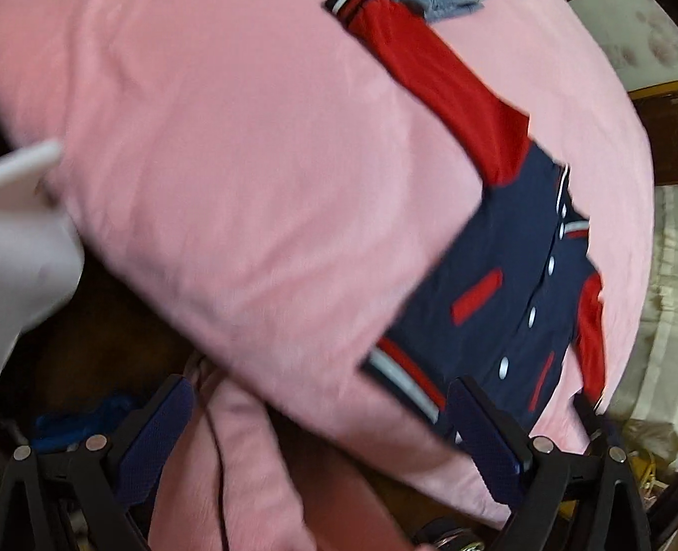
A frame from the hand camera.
Along the camera's viewing axis, the jacket @ x=510, y=272 is 0.318 meters out.
Of the pair pixel x=246, y=153 and pixel x=363, y=158, the one farther out is pixel x=363, y=158.
The z-distance from the camera to pixel x=478, y=244 is 0.294 meters.
The image puts pixel x=463, y=275 at a depth of 0.286 meters.
The estimated depth of pixel x=181, y=280 from the camera is 0.221 meters.
The image puts pixel x=352, y=435 at a depth of 0.296 meters.
The distance from the camera to pixel x=403, y=222 comes out to 0.271 meters.
